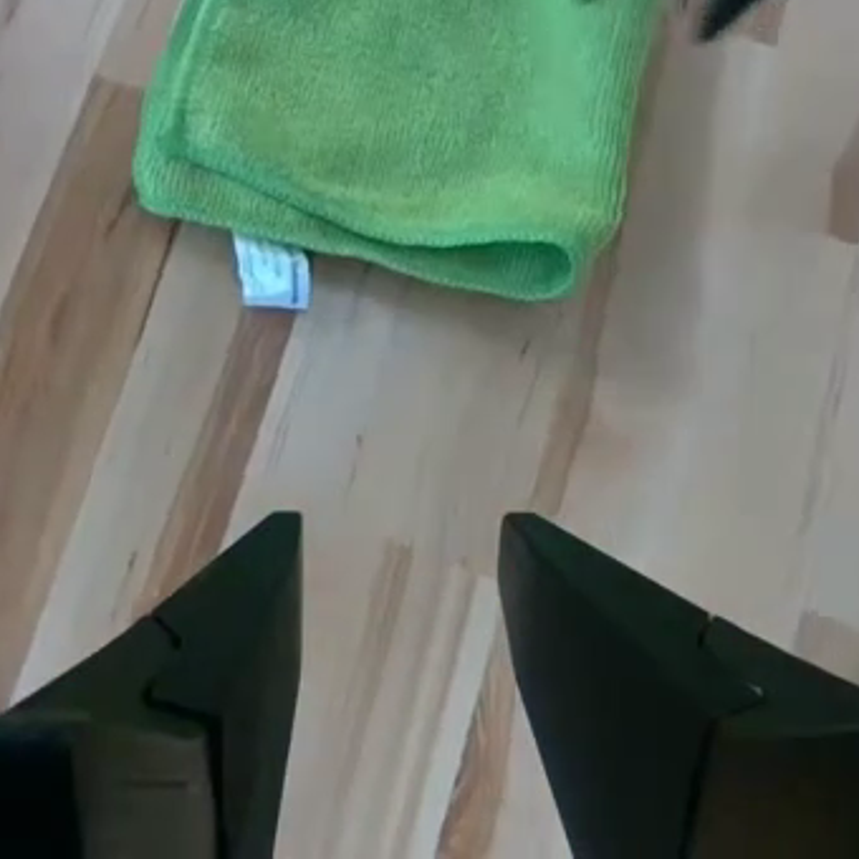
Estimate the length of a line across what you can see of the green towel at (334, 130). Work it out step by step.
Actual size ≈ 16.0 cm
Edges: (140, 130), (630, 130)
Apparent size = 630 - 140 = 490 px
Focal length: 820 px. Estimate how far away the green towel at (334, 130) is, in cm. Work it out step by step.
Depth = focal length * actual size / apparent size = 820 * 16.0 / 490 = 26.8 cm
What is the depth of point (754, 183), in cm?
28.1
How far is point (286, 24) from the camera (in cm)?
27.2
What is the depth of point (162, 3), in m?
0.27
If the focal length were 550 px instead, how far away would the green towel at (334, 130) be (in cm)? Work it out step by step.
Depth = focal length * actual size / apparent size = 550 * 16.0 / 490 = 18.0 cm
